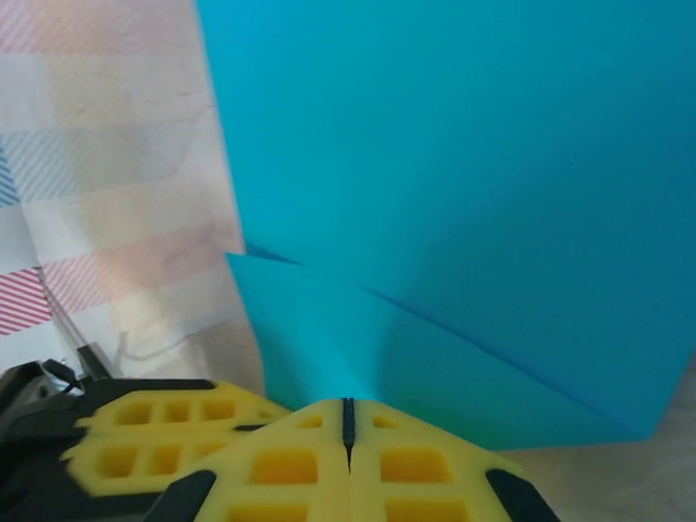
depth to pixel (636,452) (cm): 6.3
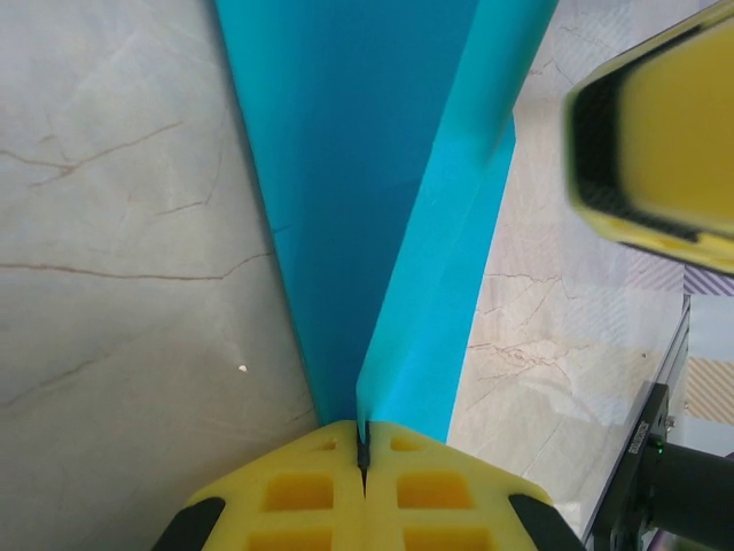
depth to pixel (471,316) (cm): 12.8
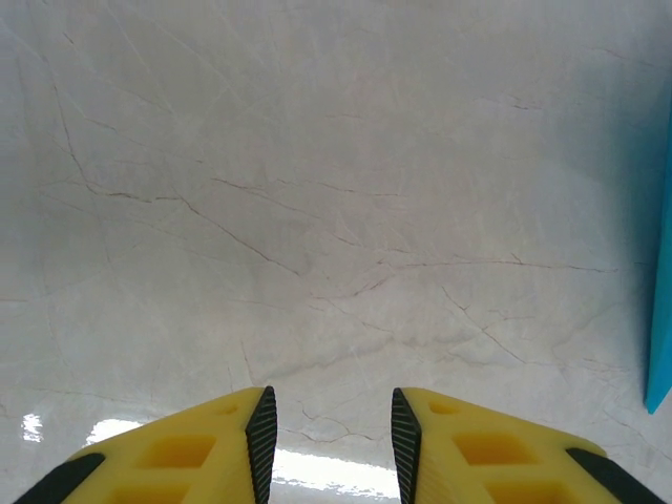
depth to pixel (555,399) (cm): 21.4
